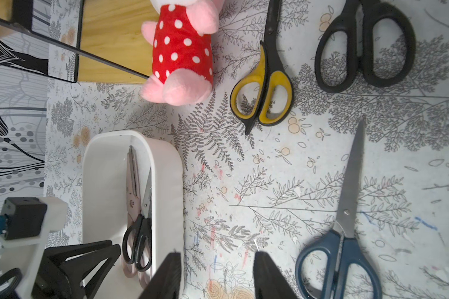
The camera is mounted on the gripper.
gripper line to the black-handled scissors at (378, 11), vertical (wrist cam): up 10.9cm
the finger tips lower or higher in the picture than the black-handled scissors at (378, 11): lower
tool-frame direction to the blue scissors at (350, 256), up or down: down
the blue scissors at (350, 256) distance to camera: 17.7cm
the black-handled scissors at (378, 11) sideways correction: right 13.4cm
